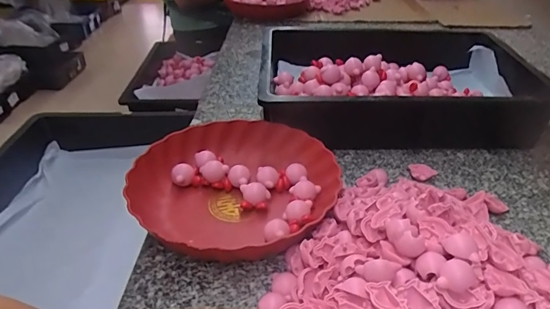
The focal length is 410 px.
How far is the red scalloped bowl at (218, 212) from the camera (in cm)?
50.8
